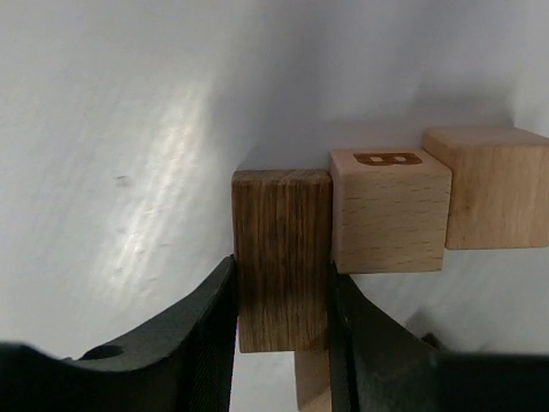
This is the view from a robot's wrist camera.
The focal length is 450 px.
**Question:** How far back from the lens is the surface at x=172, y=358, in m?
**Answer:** 0.068 m.

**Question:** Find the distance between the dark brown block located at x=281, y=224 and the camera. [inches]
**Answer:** 5.3 in.

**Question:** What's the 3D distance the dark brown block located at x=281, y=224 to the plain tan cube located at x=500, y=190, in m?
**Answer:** 0.061 m.

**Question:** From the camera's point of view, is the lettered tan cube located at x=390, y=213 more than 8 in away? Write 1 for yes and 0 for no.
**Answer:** 0

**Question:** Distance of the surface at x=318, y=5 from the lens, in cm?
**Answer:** 12.9 cm.

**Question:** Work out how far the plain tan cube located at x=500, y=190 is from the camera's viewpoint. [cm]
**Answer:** 11.5 cm.

